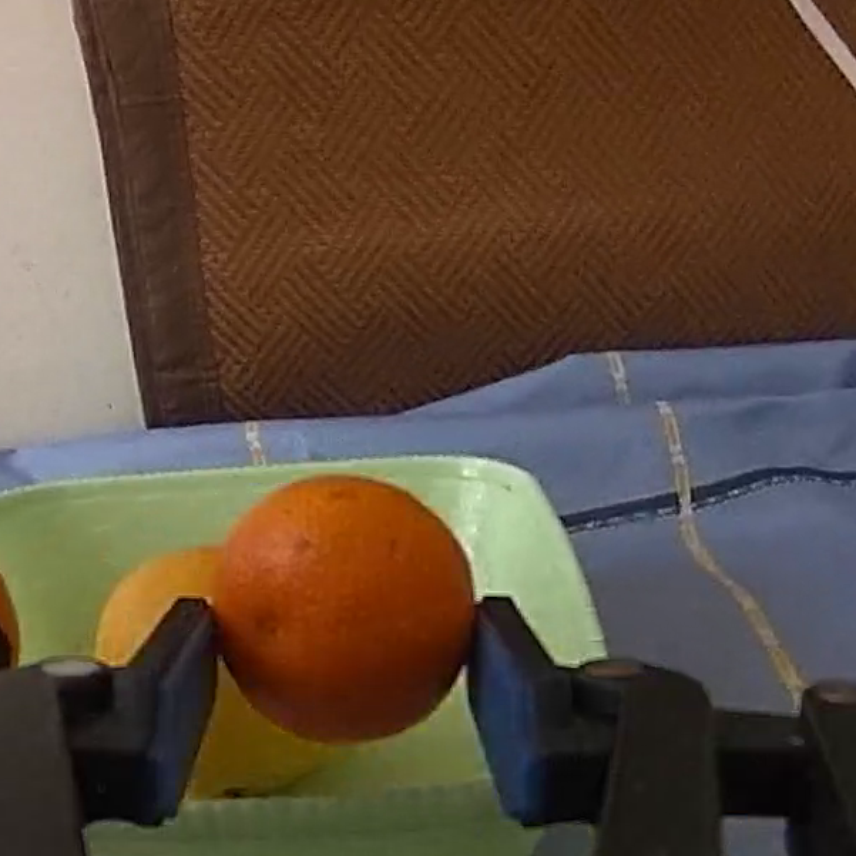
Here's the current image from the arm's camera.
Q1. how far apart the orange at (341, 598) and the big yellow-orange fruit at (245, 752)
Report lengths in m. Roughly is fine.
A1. 0.10 meters

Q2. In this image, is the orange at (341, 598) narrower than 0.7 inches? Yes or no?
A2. no

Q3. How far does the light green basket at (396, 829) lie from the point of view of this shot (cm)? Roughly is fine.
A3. 16 centimeters

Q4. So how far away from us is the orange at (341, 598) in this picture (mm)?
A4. 127 millimeters

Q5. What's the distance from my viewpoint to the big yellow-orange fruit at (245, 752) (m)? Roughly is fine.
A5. 0.21 meters

